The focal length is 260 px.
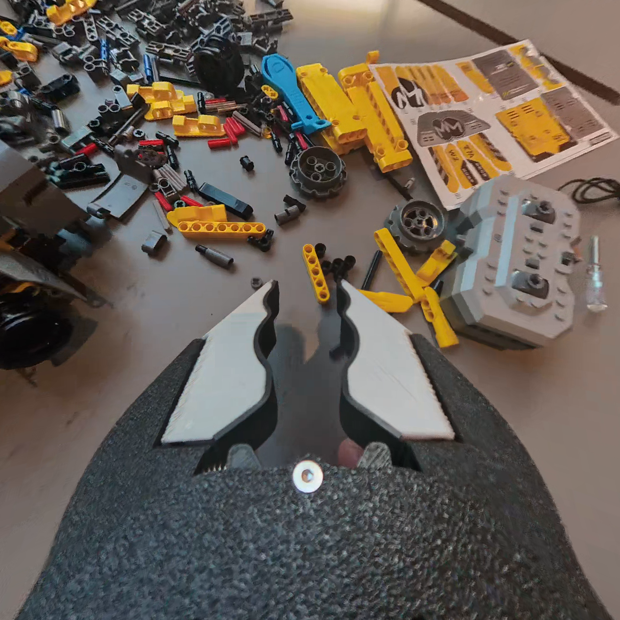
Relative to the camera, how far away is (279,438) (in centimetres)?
14.6

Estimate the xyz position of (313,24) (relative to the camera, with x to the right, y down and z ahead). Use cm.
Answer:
(0.3, -25.8, 23.5)

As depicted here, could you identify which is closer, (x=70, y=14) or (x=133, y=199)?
(x=133, y=199)

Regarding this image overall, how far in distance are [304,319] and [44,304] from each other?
0.14m

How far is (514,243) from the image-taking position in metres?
0.15

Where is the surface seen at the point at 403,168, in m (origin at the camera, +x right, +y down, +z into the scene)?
(0.072, -0.109, 0.200)

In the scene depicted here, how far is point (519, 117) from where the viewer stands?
0.22 meters

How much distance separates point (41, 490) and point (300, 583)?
0.562ft

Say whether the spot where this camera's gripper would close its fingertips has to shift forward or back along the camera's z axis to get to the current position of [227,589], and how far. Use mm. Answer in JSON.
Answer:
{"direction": "back", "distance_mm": 114}

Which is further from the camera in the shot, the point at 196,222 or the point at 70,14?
the point at 70,14

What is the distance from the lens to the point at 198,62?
0.18 metres

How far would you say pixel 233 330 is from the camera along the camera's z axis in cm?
9.7

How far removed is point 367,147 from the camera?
0.624 feet

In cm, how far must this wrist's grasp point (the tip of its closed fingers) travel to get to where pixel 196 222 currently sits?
8.6

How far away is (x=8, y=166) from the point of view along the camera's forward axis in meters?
0.11

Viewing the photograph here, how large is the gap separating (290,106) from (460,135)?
0.452ft

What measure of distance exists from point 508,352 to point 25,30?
1.398ft

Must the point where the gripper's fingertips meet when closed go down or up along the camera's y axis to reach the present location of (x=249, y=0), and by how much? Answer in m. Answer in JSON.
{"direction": "up", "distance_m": 0.268}

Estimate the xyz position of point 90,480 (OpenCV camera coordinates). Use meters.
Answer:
(-0.046, 0.036, 0.054)

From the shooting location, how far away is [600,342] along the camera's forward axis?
0.17 metres

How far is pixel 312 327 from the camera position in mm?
164

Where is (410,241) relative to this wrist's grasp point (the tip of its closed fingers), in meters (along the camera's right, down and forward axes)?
(0.067, -0.031, 0.020)

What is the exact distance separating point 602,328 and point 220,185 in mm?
281

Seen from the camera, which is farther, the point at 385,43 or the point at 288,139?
the point at 385,43

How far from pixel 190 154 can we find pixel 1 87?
149 millimetres

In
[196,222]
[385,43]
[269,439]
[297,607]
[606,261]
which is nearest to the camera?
[297,607]

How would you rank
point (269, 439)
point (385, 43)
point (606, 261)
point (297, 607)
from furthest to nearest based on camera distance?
point (385, 43) > point (606, 261) > point (269, 439) > point (297, 607)
